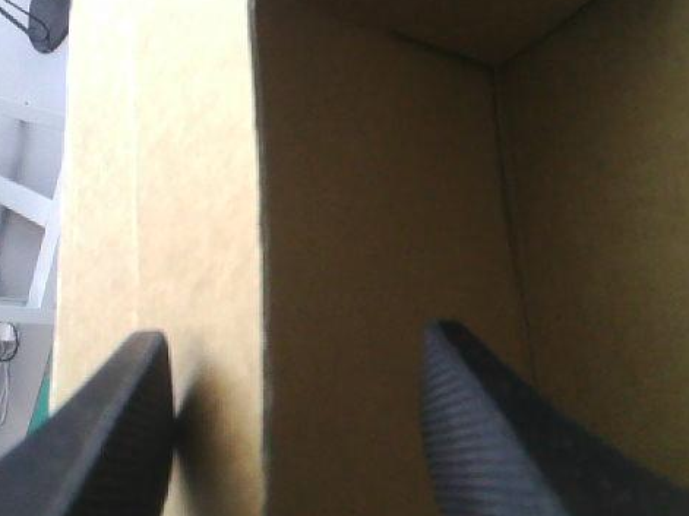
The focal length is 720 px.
**Question:** depth from camera for the spot at pixel column 25, row 414
[cm]
**Answer:** 233.3 centimetres

**Question:** Can you measure the spot at pixel column 177, row 434 to the spot at pixel column 43, row 256 in cm?
**Answer:** 203.9 centimetres

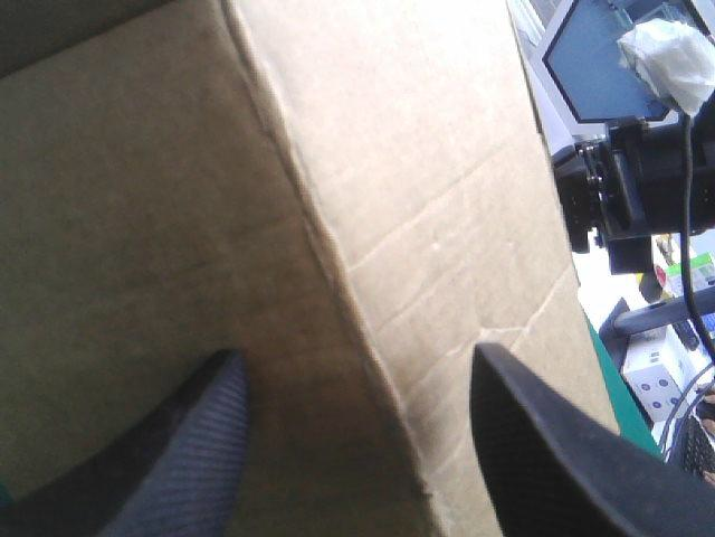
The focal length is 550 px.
**Question:** depth from camera for the box @ column 369, row 281
[cm]
**Answer:** 11.5 centimetres

**Question:** Can you measure the box @ column 369, row 281 to the spot at pixel column 123, row 322 in cm?
**Answer:** 5.4 centimetres

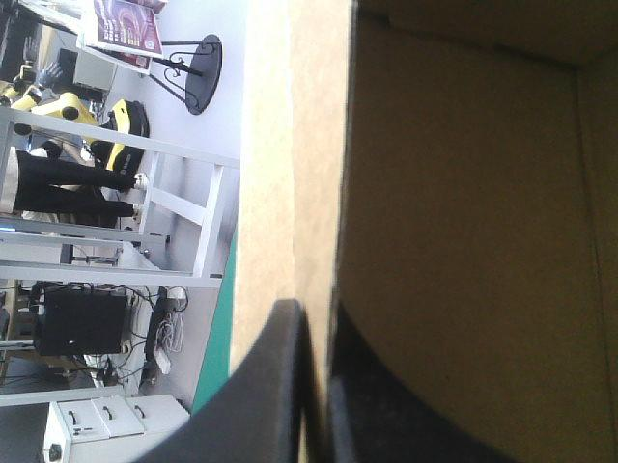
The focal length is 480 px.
**Question:** depth from camera for the spot at pixel column 220, row 142
[cm]
**Answer:** 251.3 centimetres

**Question:** Can you measure the spot at pixel column 141, row 385 to the spot at pixel column 147, row 212 in cm?
**Answer:** 101.3 centimetres

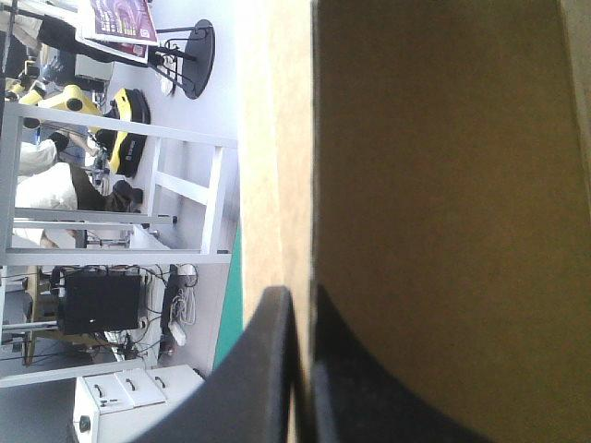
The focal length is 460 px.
**Question:** depth from camera for the spot at pixel column 174, row 79
[cm]
**Answer:** 306.5 centimetres

**Question:** Can you measure the spot at pixel column 102, row 241 to the spot at pixel column 140, row 221 in cm?
**Answer:** 46.3 centimetres

